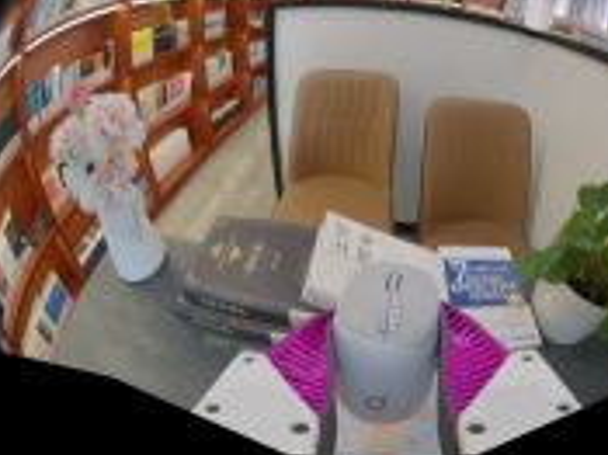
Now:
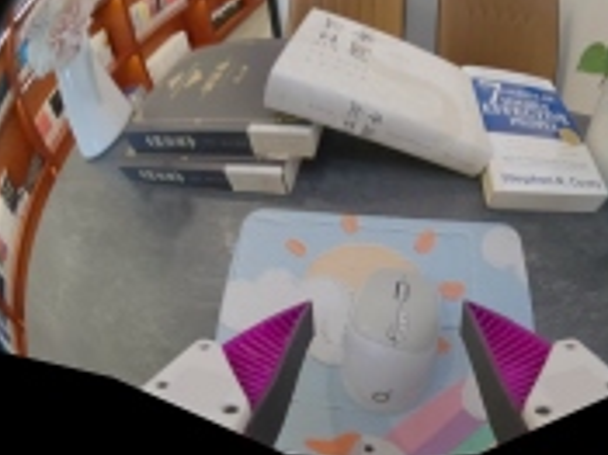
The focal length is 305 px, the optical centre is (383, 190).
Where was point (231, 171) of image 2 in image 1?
[274, 337]
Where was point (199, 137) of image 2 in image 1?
[249, 310]
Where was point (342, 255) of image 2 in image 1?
hidden
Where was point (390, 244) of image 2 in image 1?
hidden
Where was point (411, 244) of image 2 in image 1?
hidden
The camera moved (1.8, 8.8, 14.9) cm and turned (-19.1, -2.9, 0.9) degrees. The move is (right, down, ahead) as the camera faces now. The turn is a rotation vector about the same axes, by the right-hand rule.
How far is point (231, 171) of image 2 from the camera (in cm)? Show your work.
Same point in image 1: (274, 337)
Lens distortion: too large to triangulate
Depth ≈ 26.0 cm
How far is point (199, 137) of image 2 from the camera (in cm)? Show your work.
Same point in image 1: (249, 310)
Lens distortion: too large to triangulate
Depth ≈ 25.0 cm
